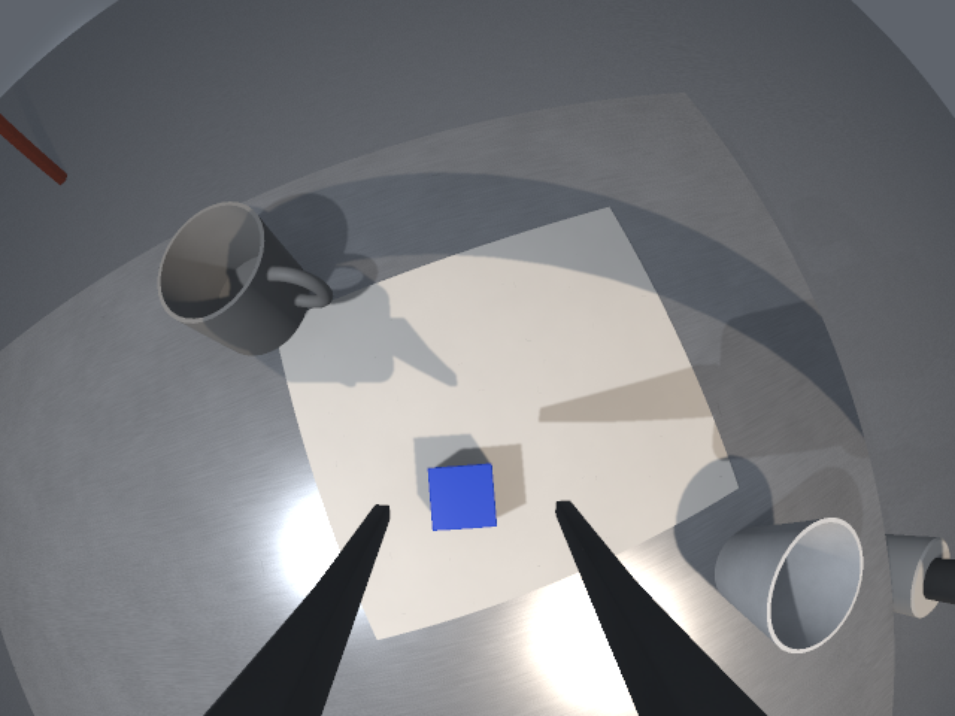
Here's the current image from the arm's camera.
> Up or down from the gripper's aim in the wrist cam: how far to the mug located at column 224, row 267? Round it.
Up by 5 inches
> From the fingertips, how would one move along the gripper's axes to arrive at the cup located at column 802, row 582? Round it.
Right by 10 inches, down by 5 inches, forward by 2 inches
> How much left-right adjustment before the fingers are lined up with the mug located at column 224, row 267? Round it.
Left by 8 inches
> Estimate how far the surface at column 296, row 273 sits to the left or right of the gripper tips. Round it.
Left by 4 inches
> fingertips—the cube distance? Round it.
About 4 inches
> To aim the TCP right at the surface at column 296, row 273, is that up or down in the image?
Up
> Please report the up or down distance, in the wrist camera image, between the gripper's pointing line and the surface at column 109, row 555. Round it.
Down by 5 inches
